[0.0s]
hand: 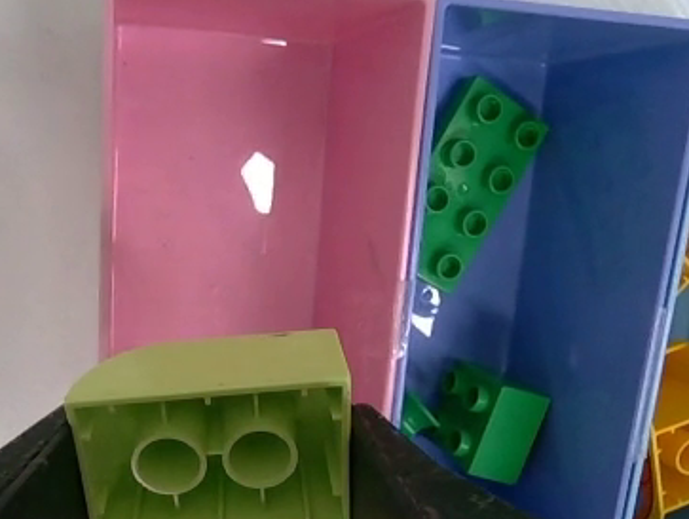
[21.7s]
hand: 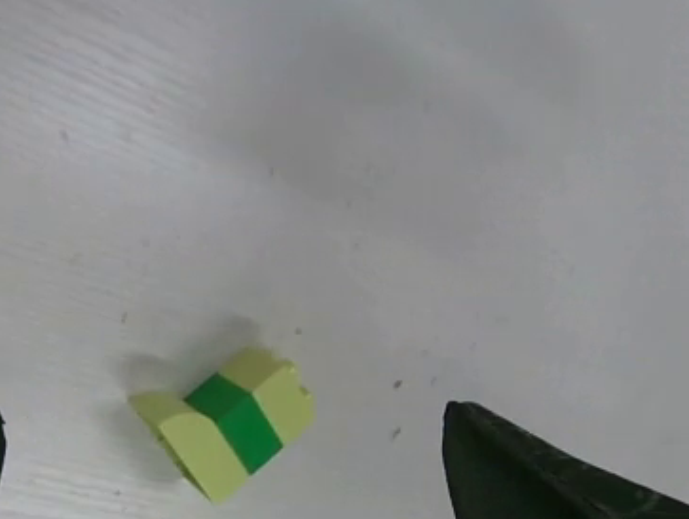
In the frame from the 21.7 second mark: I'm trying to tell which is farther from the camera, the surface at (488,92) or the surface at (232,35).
The surface at (488,92)

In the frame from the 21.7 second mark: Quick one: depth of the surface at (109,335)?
Approx. 28.7 centimetres

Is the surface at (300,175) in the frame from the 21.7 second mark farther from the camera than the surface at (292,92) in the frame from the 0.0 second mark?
Yep

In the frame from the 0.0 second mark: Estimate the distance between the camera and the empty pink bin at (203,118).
Approx. 23.2 centimetres

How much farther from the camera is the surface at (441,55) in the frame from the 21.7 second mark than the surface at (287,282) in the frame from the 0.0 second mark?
12.0 centimetres

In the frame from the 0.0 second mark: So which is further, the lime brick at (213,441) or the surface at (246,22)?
The surface at (246,22)

